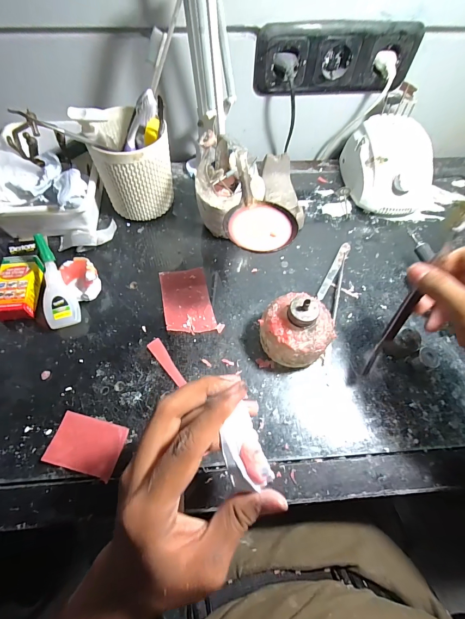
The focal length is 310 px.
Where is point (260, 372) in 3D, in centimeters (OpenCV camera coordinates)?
(3.1, 6.9, 33.7)

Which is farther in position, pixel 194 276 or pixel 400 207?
pixel 400 207

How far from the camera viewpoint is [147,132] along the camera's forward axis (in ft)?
1.188

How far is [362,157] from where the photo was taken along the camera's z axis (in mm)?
441

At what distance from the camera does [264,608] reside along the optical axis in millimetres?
255

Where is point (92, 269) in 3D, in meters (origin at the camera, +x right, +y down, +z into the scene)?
(-0.165, -0.047, 0.363)

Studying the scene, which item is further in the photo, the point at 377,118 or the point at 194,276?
the point at 377,118

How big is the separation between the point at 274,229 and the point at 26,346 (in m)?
0.298

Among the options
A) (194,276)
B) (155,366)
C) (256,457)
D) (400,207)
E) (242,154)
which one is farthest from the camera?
(400,207)

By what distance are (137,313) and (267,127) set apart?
0.364m

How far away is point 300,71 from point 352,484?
0.510 m

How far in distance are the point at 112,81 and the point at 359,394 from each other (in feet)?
1.652

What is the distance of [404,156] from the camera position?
0.413 m

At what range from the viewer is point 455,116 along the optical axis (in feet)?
1.893

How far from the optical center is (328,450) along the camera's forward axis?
0.302 m

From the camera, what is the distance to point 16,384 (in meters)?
0.320

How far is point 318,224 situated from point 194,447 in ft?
1.220

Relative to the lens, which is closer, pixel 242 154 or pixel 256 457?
pixel 256 457

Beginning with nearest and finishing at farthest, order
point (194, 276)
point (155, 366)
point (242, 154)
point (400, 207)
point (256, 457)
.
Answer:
point (256, 457) < point (242, 154) < point (155, 366) < point (194, 276) < point (400, 207)

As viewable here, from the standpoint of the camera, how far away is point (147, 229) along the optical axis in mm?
434

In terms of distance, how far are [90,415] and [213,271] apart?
216 millimetres

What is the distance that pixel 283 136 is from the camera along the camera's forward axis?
0.504 m

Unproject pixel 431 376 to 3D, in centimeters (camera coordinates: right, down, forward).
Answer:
(21.9, 7.4, 33.9)
